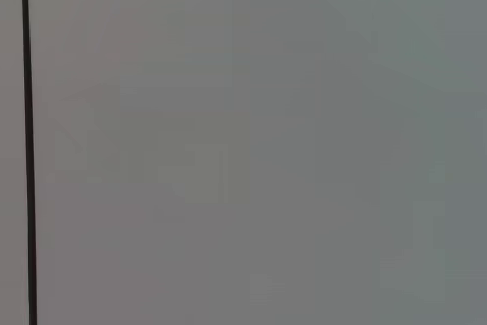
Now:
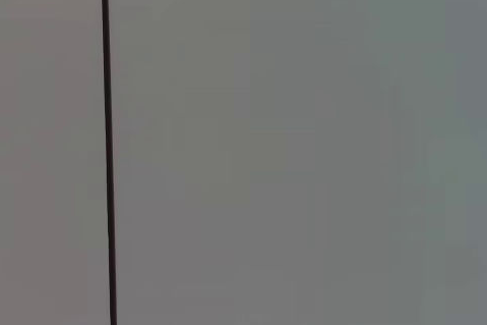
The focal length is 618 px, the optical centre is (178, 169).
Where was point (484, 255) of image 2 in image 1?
[409, 311]
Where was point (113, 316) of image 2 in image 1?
out of view
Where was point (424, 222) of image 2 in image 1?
[349, 279]
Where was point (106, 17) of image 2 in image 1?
[28, 77]
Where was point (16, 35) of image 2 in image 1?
out of view
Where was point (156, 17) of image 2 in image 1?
[79, 77]
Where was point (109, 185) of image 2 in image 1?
[30, 247]
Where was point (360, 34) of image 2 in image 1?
[282, 94]
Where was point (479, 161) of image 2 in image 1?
[400, 218]
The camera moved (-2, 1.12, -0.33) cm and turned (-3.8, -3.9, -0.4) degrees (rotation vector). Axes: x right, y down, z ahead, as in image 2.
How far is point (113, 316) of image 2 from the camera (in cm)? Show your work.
Same point in image 1: out of view, so can't triangulate
Estimated depth ≈ 37.5 cm
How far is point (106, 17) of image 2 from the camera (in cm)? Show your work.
Same point in image 1: (28, 77)
Lens distortion: small
Without the rotation = (28, 77) rotated by (3.8, 3.9, 0.4) degrees = (71, 35)
Parallax in x = 71 − 106 = -35 px
Pixels from centre = 71 − 178 = -107 px
Depth = (focal length × move right − pixels from centre × move ahead) / parallax = (618 × (-2) − (-107) × (-0.33)) / (-35) = (-1236 − 35.31) / (-35) = -1271.31 / (-35) = 36.3 cm
